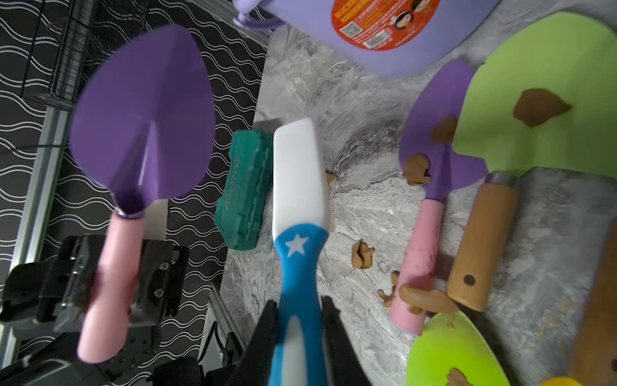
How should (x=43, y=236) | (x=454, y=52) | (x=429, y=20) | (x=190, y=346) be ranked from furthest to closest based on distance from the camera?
(x=190, y=346), (x=43, y=236), (x=454, y=52), (x=429, y=20)

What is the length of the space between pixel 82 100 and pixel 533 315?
0.289 meters

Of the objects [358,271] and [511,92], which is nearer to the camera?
[511,92]

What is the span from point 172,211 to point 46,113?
0.297 metres

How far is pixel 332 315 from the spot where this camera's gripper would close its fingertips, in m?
0.013

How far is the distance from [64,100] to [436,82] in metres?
0.635

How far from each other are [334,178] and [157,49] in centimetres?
23.3

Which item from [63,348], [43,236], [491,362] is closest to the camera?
[491,362]

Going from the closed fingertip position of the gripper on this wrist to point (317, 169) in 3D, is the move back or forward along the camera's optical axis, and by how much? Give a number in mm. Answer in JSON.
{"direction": "forward", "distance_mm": 40}

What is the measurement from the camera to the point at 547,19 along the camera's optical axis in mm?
147

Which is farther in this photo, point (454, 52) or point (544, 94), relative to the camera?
point (454, 52)

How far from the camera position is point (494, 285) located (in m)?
0.155

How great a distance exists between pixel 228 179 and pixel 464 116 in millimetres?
474

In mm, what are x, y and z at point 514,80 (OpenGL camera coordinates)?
(159, 74, -158)

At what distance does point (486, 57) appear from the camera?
182 mm

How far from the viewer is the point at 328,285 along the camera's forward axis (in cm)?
28.2

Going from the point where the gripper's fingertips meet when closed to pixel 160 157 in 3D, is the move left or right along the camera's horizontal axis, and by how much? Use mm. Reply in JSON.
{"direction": "left", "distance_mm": 85}

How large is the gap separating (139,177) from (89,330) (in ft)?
0.326

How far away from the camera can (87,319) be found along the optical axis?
0.448ft

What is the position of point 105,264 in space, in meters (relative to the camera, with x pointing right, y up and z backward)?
(-0.117, -0.043, -0.130)

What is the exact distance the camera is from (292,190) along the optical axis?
13.1 cm

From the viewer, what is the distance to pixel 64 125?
433mm

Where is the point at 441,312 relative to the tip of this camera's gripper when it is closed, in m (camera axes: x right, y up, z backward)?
(0.097, -0.031, -0.059)

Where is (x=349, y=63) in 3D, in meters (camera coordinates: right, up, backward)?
(0.076, 0.175, -0.322)

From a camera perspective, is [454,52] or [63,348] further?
[63,348]

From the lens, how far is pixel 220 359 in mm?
466

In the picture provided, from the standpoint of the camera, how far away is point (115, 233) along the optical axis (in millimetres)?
128
